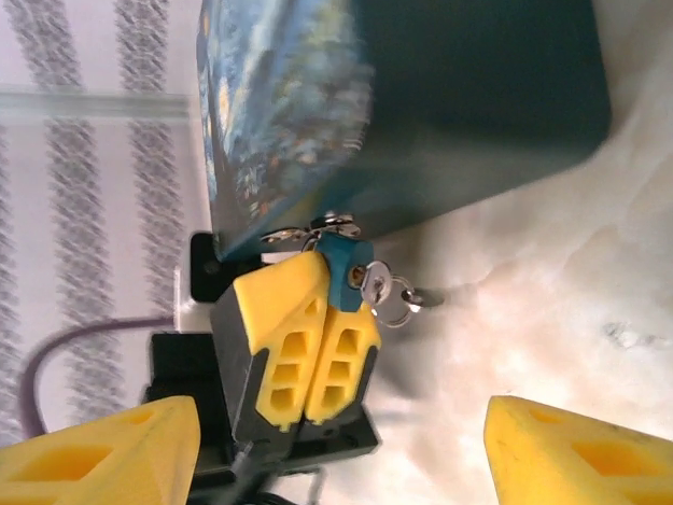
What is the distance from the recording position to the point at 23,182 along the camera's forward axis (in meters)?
0.713

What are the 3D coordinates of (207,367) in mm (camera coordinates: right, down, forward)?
(-57, 51, 187)

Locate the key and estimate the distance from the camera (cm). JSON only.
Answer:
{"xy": [384, 288], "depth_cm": 14.5}

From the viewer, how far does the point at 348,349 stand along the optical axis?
6.39 inches

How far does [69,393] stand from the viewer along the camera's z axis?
660 mm

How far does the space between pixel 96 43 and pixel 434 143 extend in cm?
75.7

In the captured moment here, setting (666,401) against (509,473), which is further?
(666,401)

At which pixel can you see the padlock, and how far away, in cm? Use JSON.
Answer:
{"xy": [341, 262], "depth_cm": 14.2}

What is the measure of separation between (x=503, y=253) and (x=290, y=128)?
89 millimetres

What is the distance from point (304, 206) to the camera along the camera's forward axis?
0.116 meters

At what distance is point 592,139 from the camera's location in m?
0.106

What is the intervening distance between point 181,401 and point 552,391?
116 millimetres

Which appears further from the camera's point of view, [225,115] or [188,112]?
[188,112]

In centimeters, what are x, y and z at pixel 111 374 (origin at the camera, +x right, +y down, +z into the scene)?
(-36.8, 19.9, 68.8)

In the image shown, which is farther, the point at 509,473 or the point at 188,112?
the point at 188,112

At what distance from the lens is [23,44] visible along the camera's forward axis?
0.631 metres

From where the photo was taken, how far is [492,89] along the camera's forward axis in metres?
0.089

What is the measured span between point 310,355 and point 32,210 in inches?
29.76

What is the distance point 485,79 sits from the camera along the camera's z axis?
0.088 meters
